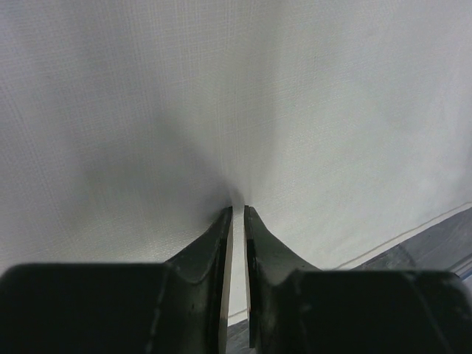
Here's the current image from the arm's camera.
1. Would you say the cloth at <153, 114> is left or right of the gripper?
left
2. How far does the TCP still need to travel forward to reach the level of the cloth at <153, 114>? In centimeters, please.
0.6 cm
